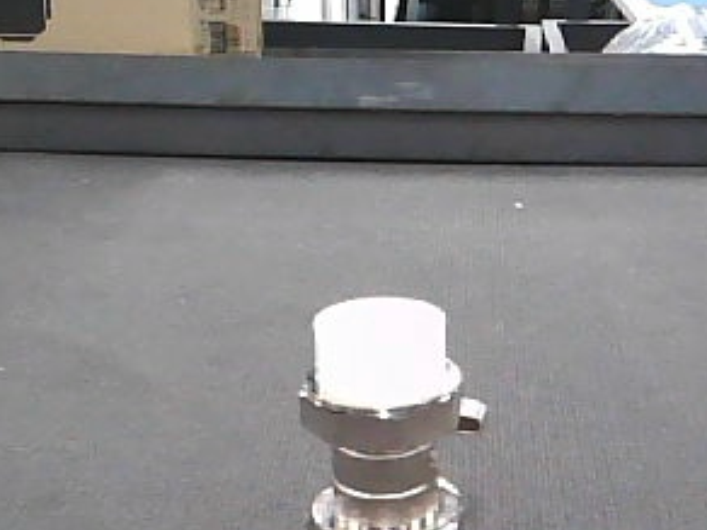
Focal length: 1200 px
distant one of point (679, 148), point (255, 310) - point (679, 148)
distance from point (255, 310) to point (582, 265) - 20.0 cm
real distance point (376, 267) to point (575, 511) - 29.8 cm
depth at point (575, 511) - 44.0 cm
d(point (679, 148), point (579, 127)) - 7.9 cm
